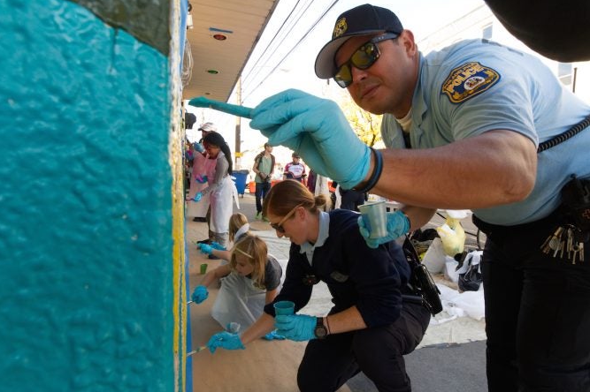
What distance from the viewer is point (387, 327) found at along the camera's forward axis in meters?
1.74

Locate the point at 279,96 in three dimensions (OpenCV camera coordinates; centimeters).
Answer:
(-3, -22, 84)

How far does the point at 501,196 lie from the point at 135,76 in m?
0.69

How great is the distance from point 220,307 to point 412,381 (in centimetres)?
142

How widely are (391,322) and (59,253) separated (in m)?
1.60

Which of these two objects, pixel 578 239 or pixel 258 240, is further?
pixel 258 240

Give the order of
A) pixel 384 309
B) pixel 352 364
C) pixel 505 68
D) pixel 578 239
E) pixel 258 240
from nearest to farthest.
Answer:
pixel 505 68 → pixel 578 239 → pixel 384 309 → pixel 352 364 → pixel 258 240

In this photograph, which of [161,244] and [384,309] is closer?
[161,244]

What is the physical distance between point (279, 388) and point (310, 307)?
1.13 m

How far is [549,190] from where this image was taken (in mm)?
1131

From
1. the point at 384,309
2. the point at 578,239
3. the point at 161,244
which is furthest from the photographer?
the point at 384,309

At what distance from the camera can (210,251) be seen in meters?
3.70

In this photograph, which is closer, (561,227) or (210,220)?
(561,227)

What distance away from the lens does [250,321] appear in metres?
2.80

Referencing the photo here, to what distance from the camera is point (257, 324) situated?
2008 millimetres

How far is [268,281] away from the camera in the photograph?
2.77 metres

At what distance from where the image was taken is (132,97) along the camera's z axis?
14.2 inches

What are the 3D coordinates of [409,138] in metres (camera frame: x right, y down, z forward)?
(0.43, -0.22, 1.44)

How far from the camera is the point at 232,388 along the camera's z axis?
207 centimetres

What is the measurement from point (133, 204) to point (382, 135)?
1477 millimetres

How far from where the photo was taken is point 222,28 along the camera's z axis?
4.28 m

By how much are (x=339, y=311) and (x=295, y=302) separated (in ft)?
0.79

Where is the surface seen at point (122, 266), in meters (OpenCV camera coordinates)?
(-0.17, 0.07, 0.38)
